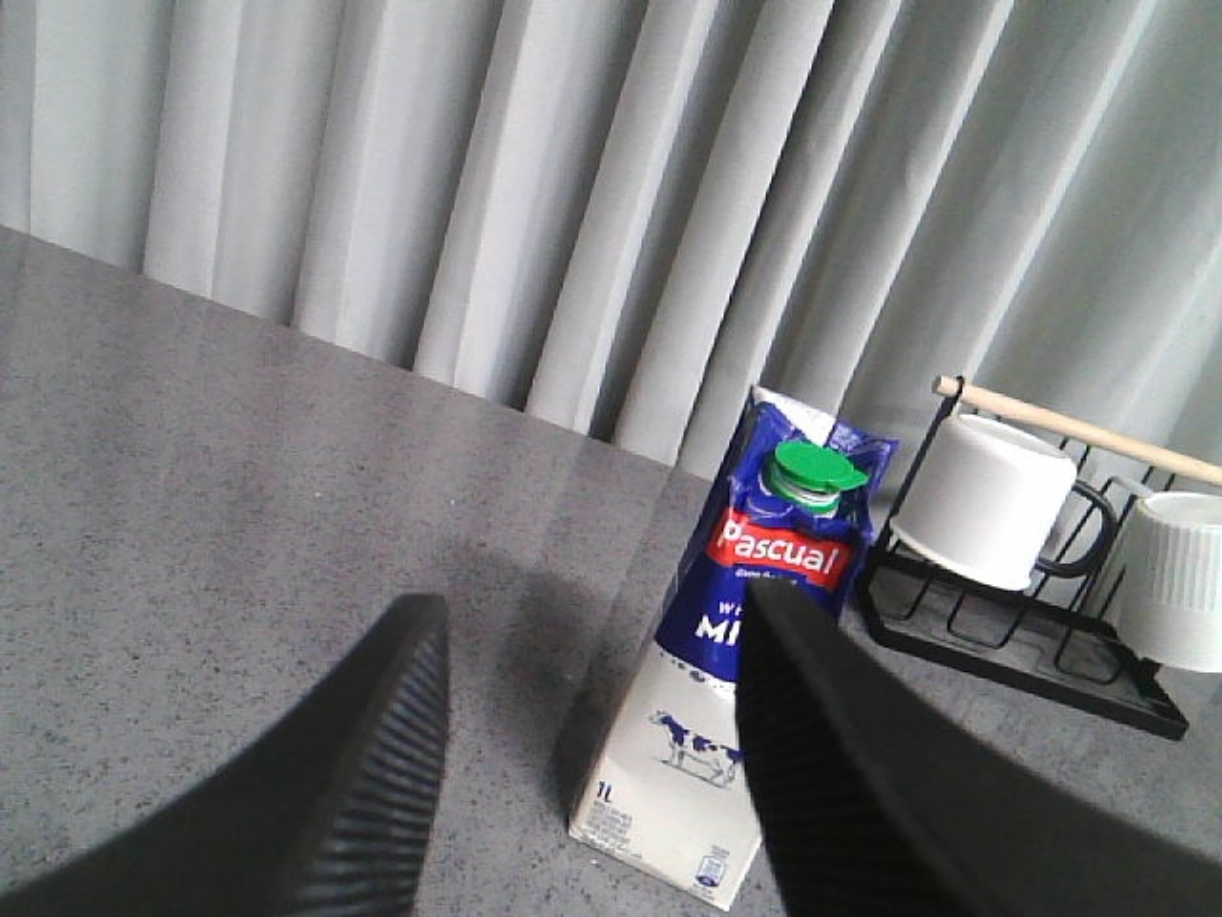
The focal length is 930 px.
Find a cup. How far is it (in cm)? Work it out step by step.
Position in the image: (1169, 621)
Edge pixels: (1169, 493), (1169, 663)
Span in the image = 663 − 493 = 170 px
True span ≈ 11.1 cm
Distance = focal length × true span ÷ span in the image = 930 × 11.1 ÷ 170 = 60.7 cm
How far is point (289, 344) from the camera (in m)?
0.80
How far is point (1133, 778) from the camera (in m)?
0.59
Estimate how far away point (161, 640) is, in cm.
44.0
